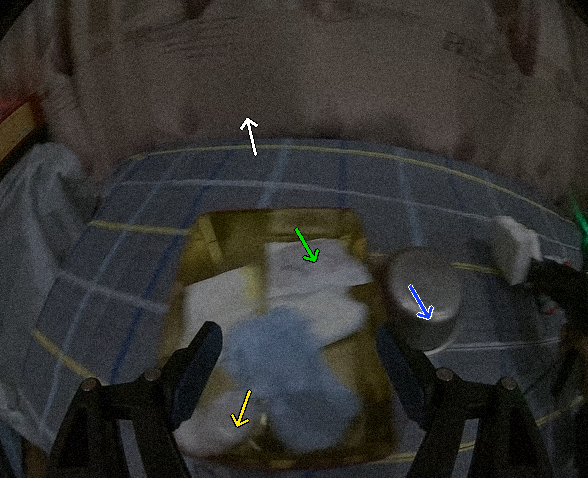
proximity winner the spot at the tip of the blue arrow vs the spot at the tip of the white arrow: the spot at the tip of the blue arrow
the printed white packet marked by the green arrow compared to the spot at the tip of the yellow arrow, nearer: the spot at the tip of the yellow arrow
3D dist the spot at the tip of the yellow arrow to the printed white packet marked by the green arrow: 154 mm
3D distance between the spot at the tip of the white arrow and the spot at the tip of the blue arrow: 433 mm
